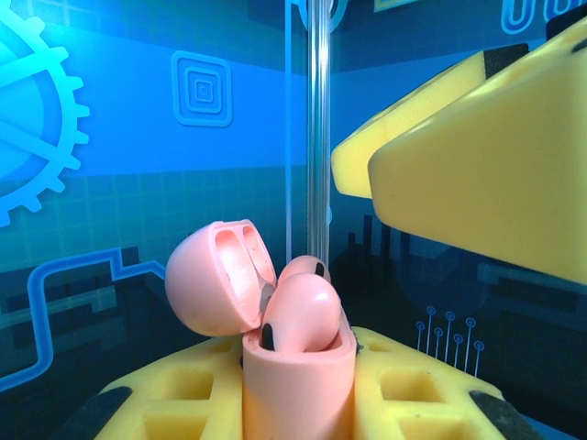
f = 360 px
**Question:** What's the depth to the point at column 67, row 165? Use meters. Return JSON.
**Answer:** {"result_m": 0.47}

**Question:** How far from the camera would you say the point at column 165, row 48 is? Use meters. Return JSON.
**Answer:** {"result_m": 0.54}

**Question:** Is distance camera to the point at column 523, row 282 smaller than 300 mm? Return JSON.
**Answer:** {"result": false}

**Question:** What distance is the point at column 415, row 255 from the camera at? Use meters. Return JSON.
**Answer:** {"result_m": 0.70}

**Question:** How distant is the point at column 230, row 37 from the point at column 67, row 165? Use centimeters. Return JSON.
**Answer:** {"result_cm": 35}

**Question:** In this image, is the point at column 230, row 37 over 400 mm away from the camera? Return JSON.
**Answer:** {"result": true}

